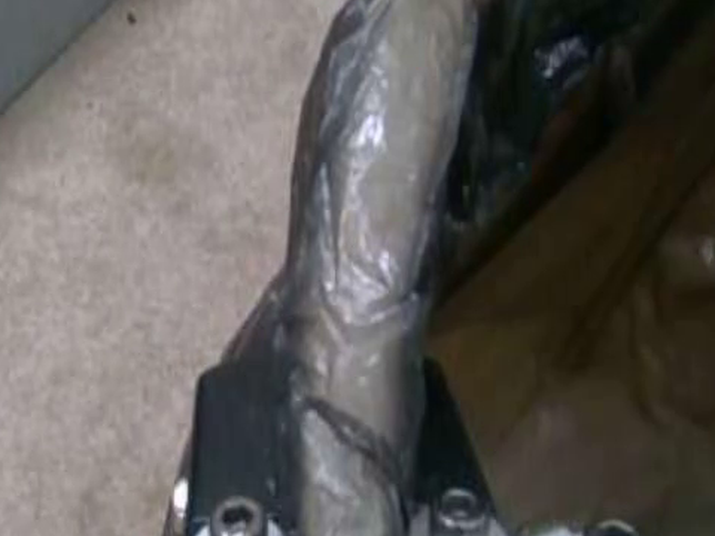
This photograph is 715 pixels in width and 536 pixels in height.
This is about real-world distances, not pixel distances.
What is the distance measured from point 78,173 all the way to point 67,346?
0.468 ft

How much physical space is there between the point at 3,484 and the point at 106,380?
8.9 centimetres

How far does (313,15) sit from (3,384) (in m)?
0.460

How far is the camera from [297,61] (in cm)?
74.8

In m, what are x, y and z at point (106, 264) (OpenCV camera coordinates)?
(-0.196, -0.003, 0.549)

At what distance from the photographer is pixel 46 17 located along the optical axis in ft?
2.051

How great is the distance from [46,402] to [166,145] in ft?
0.748

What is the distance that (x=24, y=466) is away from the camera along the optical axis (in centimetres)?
44.3

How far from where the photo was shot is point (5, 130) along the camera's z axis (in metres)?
0.605

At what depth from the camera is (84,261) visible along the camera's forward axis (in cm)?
54.6

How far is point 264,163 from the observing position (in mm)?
644

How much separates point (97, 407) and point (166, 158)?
0.207 m

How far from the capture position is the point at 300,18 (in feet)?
2.582

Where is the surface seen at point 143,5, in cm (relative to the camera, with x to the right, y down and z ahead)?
(-22.4, -20.7, 75.1)

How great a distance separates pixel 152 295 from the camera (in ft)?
1.774

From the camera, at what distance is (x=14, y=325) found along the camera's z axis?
19.68 inches

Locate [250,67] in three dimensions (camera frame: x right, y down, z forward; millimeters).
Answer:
(-107, -148, 723)
